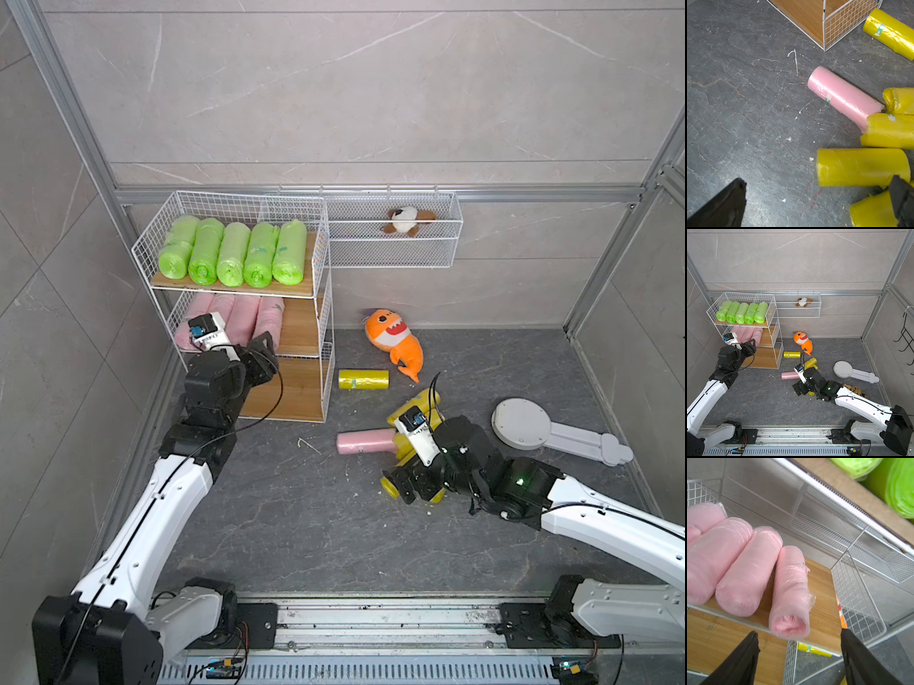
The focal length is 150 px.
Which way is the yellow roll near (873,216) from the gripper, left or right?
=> Right.
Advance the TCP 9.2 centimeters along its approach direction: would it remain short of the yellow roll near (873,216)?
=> No.
